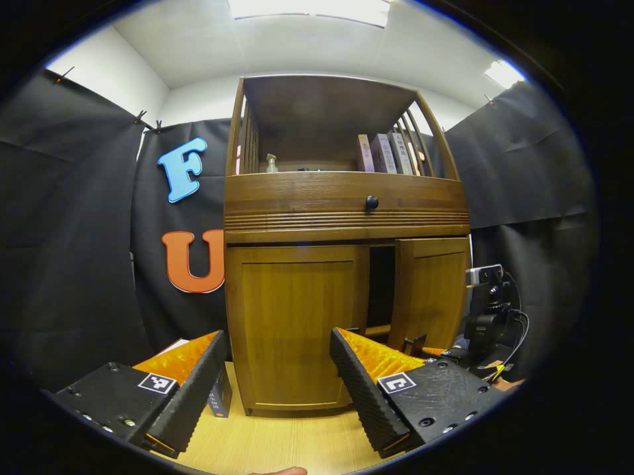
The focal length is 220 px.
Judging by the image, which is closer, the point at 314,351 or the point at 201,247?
the point at 314,351

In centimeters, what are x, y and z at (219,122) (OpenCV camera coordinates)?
(-46.9, -67.8, 84.5)

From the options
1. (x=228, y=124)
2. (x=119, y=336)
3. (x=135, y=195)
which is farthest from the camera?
(x=228, y=124)

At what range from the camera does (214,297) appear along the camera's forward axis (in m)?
0.73

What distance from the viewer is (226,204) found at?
351 mm

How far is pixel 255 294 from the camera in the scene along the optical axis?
359 millimetres

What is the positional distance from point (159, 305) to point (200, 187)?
0.61 meters

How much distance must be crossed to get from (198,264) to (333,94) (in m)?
0.87

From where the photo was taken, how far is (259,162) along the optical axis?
0.76 meters

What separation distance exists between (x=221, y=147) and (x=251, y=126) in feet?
1.09

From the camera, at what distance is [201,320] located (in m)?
0.72

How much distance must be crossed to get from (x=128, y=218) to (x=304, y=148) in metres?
0.80

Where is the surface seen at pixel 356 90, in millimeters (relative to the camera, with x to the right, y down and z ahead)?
(156, -543, 525)

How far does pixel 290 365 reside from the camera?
0.37 meters

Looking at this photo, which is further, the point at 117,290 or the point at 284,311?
the point at 117,290

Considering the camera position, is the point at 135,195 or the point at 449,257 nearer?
the point at 449,257

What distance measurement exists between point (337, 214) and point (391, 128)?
647 mm

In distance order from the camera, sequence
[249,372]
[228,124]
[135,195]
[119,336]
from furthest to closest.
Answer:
1. [228,124]
2. [135,195]
3. [119,336]
4. [249,372]

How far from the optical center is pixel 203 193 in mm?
763

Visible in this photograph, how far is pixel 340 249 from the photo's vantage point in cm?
37.4

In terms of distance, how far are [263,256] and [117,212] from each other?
71.5 cm

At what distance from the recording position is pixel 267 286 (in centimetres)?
36.2

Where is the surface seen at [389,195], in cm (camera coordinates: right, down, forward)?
(14.3, -9.1, 38.8)
